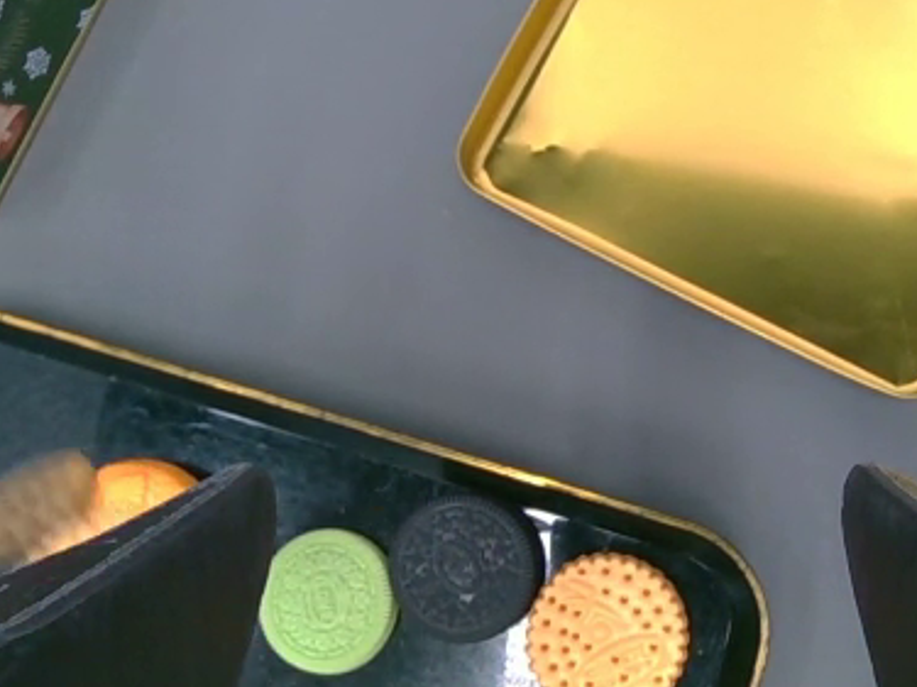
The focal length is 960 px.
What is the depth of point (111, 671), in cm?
9.7
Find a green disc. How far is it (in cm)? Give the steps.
Pixel: (326, 612)
Endpoints: (327, 529), (327, 673)
Size in pixels = 673 − 529 = 144 px
Actual size ≈ 4.4 cm
Distance from the camera = focal length × actual size / size in pixels = 960 × 4.4 / 144 = 29.3 cm
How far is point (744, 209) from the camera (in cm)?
31.1
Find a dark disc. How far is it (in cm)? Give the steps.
Pixel: (468, 568)
Endpoints: (398, 535), (531, 602)
Size in pixels = √((531 − 398)² + (602 − 535)²) = 149 px
Actual size ≈ 4.6 cm
Distance from the camera = focal length × actual size / size in pixels = 960 × 4.6 / 149 = 29.6 cm
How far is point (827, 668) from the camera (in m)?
0.286
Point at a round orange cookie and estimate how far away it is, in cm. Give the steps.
Pixel: (610, 619)
Endpoints: (529, 636), (688, 636)
Size in pixels = 688 − 529 = 159 px
Actual size ≈ 4.7 cm
Distance from the camera = focal length × actual size / size in pixels = 960 × 4.7 / 159 = 28.4 cm
